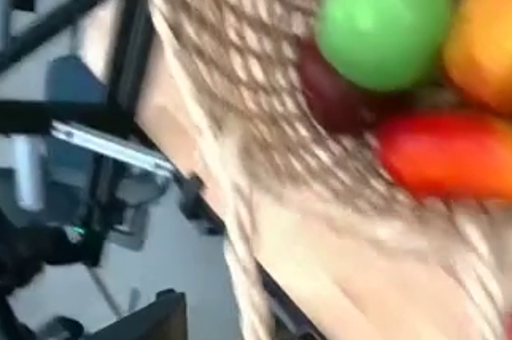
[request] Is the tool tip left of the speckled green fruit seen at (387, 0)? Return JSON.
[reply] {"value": true}
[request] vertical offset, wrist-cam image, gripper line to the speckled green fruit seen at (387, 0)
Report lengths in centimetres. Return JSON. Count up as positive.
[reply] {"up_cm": 7.1}
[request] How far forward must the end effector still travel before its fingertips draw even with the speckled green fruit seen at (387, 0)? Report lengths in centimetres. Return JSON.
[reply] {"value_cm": 21.1}
